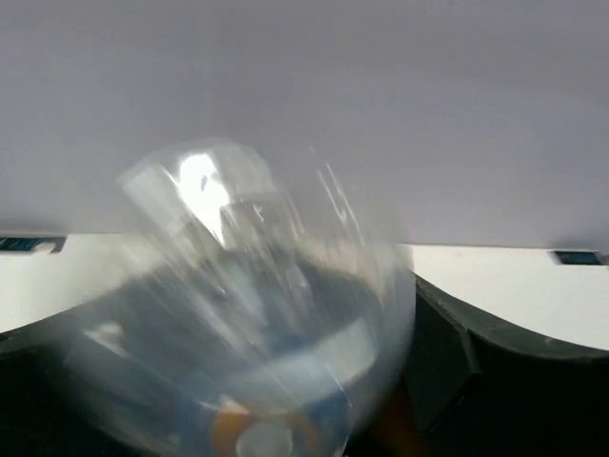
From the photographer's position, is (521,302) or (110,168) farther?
(521,302)

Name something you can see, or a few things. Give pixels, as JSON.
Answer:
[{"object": "blue label", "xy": [257, 333]}]

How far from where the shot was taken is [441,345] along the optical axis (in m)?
0.10

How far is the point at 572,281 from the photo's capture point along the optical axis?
26.29 inches

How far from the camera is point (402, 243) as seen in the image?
2.164ft

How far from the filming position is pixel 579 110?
486mm

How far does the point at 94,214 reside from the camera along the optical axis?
555 millimetres

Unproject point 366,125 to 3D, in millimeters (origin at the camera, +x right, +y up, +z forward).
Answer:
(89, 137, 477)

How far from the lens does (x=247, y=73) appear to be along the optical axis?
416mm

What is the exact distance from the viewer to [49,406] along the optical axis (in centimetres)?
7.3

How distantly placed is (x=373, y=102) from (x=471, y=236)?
345mm

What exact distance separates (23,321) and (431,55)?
60.3cm

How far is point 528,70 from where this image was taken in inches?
17.34

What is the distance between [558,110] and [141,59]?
51.6 cm

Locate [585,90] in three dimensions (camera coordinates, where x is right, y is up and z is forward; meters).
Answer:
(0.364, 0.178, 0.466)

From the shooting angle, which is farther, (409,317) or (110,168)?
(110,168)

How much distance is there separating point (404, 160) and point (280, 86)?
20.7 cm

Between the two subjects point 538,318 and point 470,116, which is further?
point 538,318
